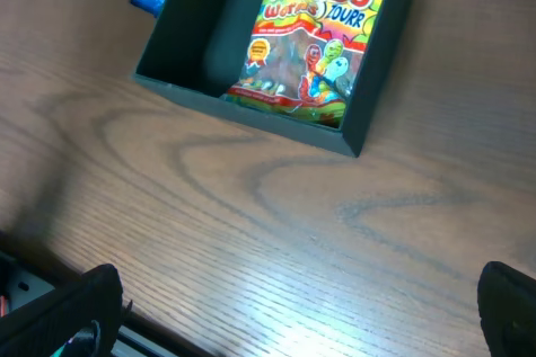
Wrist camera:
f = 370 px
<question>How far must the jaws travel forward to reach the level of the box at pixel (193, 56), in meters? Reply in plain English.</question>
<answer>Projected onto the approach axis, the distance from the fingertips to the box at pixel (193, 56) comes to 0.318 meters.</answer>
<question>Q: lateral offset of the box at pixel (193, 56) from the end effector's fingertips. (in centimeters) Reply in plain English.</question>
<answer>Lining my fingers up with the box at pixel (193, 56) takes a sideways move of 10.7 centimeters to the left.</answer>
